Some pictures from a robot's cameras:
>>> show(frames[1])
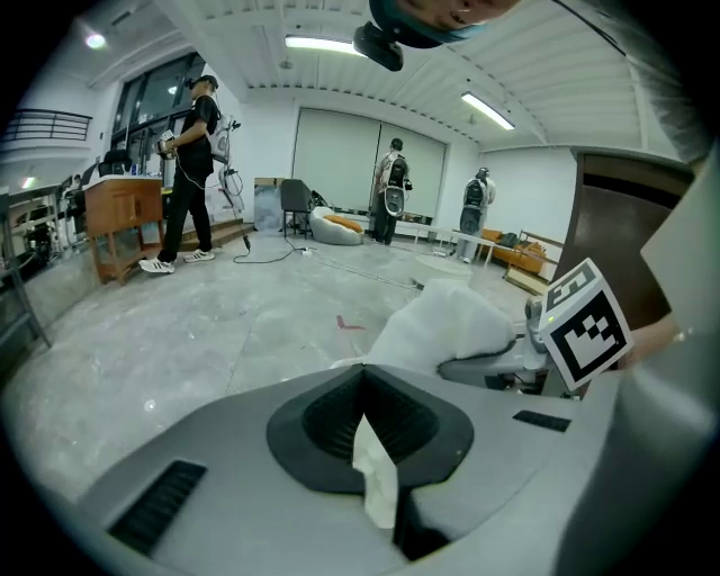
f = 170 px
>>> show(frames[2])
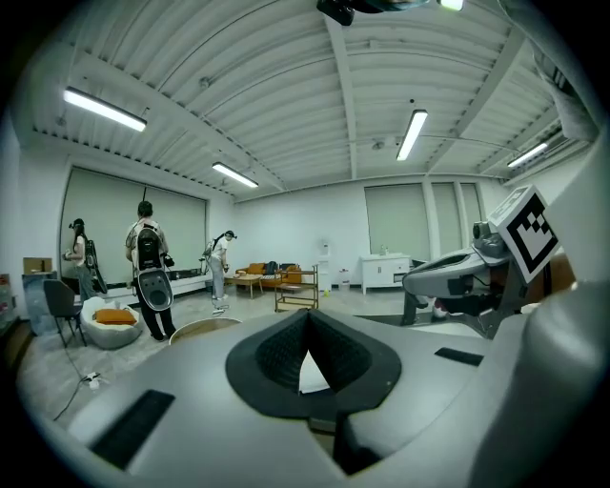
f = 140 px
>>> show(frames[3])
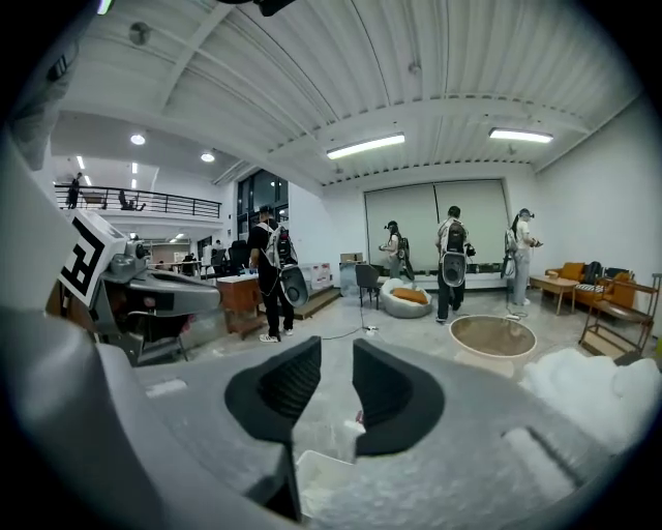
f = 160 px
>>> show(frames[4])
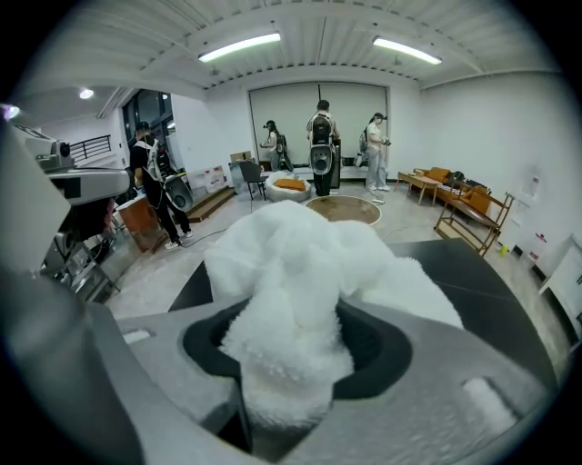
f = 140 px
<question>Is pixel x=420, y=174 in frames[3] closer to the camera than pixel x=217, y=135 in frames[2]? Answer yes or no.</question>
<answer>no</answer>
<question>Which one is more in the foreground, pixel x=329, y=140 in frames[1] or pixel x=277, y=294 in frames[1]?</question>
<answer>pixel x=277, y=294 in frames[1]</answer>
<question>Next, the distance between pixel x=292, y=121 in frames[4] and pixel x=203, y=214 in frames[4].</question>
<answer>2.98 metres</answer>
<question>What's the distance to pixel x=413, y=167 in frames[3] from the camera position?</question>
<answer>3.10 metres</answer>
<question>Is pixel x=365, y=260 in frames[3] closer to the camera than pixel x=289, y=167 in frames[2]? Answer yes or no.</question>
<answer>no</answer>
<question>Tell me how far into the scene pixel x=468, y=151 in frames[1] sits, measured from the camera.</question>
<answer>3.07 metres</answer>
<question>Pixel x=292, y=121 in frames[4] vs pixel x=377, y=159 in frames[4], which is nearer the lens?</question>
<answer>pixel x=377, y=159 in frames[4]</answer>
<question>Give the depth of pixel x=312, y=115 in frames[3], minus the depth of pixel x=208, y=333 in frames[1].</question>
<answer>1.16 metres</answer>
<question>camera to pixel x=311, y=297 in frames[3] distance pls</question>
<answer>3.11 metres</answer>
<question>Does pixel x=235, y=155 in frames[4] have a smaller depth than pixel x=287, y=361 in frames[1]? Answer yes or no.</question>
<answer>no</answer>
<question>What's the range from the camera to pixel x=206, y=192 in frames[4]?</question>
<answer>3.09 metres</answer>
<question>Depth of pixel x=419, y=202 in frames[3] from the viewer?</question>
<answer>3.33 metres</answer>
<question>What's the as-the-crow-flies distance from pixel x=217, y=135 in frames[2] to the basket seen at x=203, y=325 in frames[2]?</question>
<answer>2.49 metres</answer>
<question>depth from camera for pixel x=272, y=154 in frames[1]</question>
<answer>2.60 metres</answer>
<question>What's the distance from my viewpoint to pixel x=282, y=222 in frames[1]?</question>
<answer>2.72 metres</answer>
